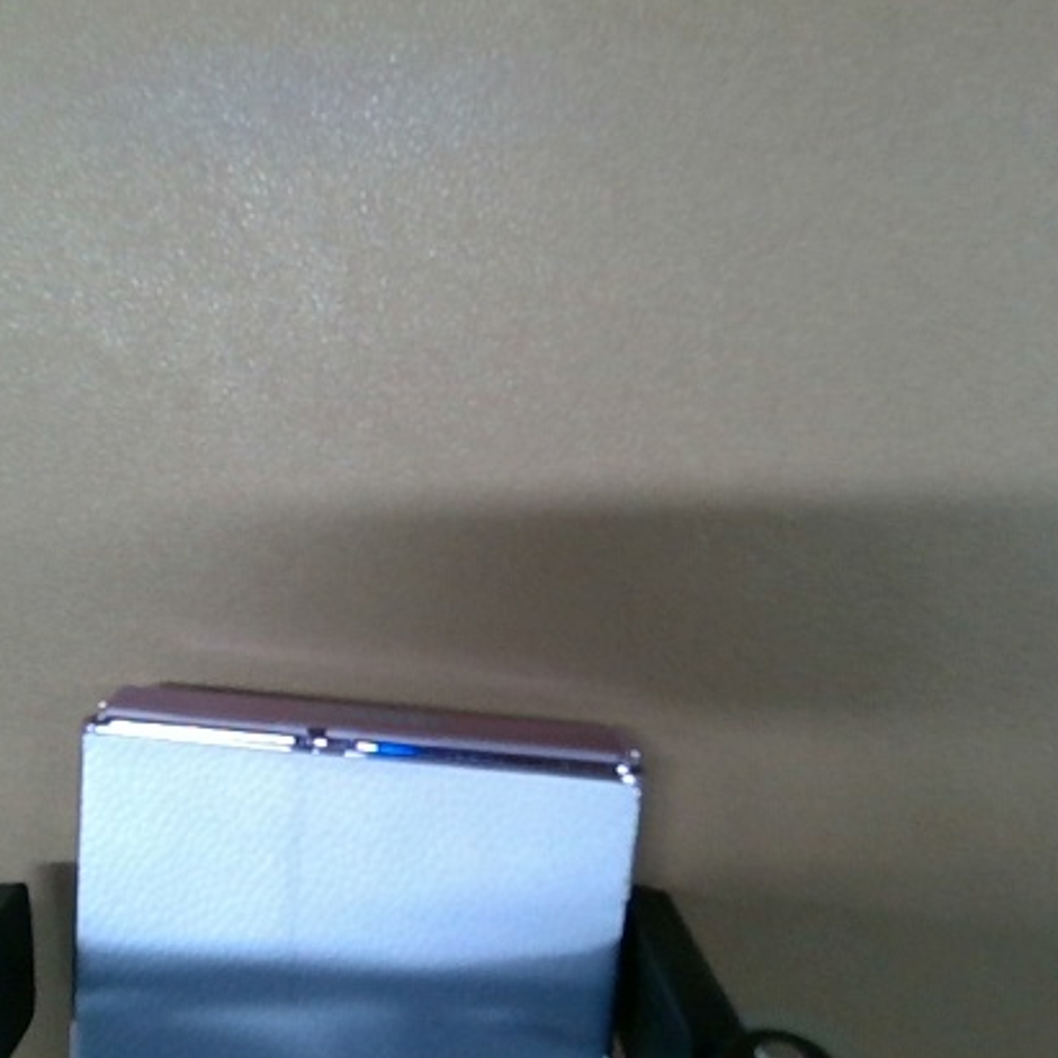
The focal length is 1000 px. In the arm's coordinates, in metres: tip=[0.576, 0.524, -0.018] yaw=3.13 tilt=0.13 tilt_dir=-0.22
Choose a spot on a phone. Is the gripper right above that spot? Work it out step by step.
Phone: pixel (359, 948)
Where the gripper would land: (334, 914)
Error right in the picture ≈ 0.010 m
Error up in the picture ≈ 0.011 m, ignoring height (the point only appears below the landing spot because of the viewpoint)
Picture right, in the arm's axes = (cos(yaw), sin(yaw)) = (cos(3.13), sin(3.13)) = (-1.000, 0.012)
Picture up, in the arm's axes = (-sin(yaw), cos(yaw)) = (-0.012, -1.000)
Move = error right * picture right + error up * picture up = 0.010 * (-1.000, 0.012) + 0.011 * (-0.012, -1.000) = (-0.010, -0.011) m
New position = tip + move = (0.576, 0.524) + (-0.010, -0.011) = (0.566, 0.513) m
Length of the move = sqrt((-0.010)^2 + (-0.011)^2) = 0.015 m
Lined up (within 0.02 m)? 0.015 < 0.02, so yes
